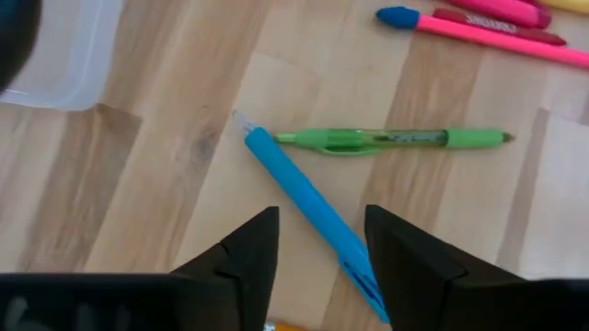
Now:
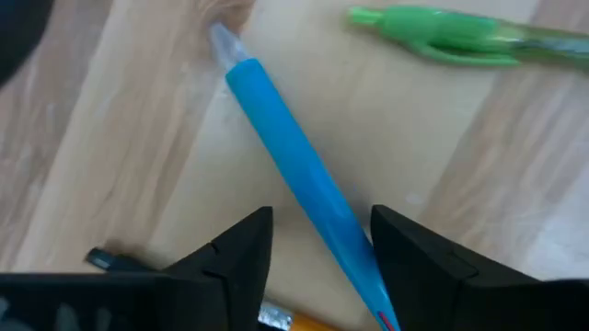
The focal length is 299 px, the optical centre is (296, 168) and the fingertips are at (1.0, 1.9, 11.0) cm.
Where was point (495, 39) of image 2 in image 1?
[363, 140]
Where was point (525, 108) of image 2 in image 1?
[396, 173]
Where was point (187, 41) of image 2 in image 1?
[183, 156]
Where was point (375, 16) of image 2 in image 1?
[292, 136]
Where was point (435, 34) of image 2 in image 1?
[327, 141]
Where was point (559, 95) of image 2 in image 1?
[413, 163]
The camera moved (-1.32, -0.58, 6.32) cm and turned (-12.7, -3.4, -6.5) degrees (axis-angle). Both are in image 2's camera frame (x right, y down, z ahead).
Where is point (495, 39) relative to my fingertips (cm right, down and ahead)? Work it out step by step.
In image 1: (363, 140)
Lens distortion: small
Corrected for the turn = (363, 140) rotated by (12.7, 3.4, 6.5) degrees = (392, 79)
Disparity in x = 392 − 495 = -103 px
Pixels from centre = 392 − 296 = 96 px
Depth = (focal length × move right − pixels from centre × move ahead) ÷ disparity = (299 × (-1.32) − 96 × 6.32) ÷ (-103) = (-394.68 − 606.72) ÷ (-103) = -1001.4 ÷ (-103) = 9.7 cm
Right of the camera = (x − centre x) × depth ÷ focal length = (495 − 296) × 9.7 ÷ 299 = 6.5 cm
Down from the camera = (y − centre y) × depth ÷ focal length = (39 − 168) × 9.7 ÷ 299 = -4.2 cm
Offset = (right, down, depth) − fingertips = (6.5, -4.2, 9.7) − (1.0, 1.9, 11.0) = (5.5, -6.1, -1.3) cm
Would closing now pinch that exact spot? no
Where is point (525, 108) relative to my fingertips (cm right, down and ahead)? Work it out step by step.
In image 1: (396, 173)
Lens distortion: small
Corrected for the turn = (396, 173) rotated by (12.7, 3.4, 6.5) degrees = (421, 118)
Disparity in x = 421 − 525 = -104 px
Pixels from centre = 421 − 296 = 125 px
Depth = (focal length × move right − pixels from centre × move ahead) ÷ disparity = (299 × (-1.32) − 125 × 6.32) ÷ (-104) = (-394.68 − 790) ÷ (-104) = -1184.68 ÷ (-104) = 11.4 cm
Right of the camera ≈ 8.9 cm
Down from the camera ≈ -2.3 cm
Offset = (right, down, depth) − fingertips = (8.9, -2.3, 11.4) − (1.0, 1.9, 11.0) = (7.9, -4.2, 0.4) cm
Would closing now pinch that exact spot? no
